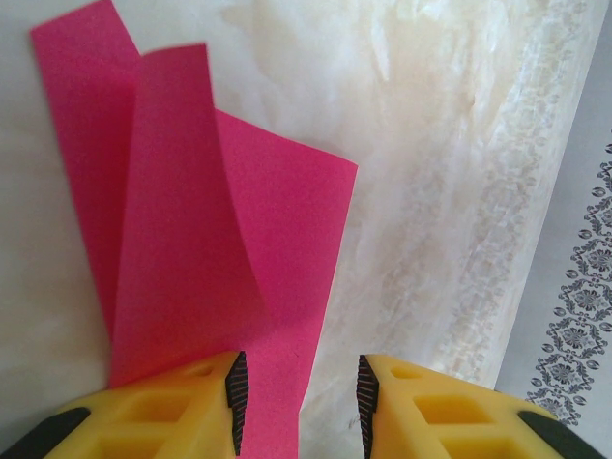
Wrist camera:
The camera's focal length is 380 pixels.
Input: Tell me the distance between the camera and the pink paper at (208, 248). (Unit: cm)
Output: ~7.9 centimetres.
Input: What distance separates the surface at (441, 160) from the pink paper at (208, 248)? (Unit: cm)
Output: ~12.7 centimetres.
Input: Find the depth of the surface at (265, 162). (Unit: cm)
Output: ~8.6 centimetres.
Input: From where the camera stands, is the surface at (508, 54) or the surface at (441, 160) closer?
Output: The surface at (441, 160).
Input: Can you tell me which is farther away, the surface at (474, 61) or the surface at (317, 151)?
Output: The surface at (474, 61).
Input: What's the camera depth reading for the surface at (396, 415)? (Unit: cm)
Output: ~6.4 centimetres.
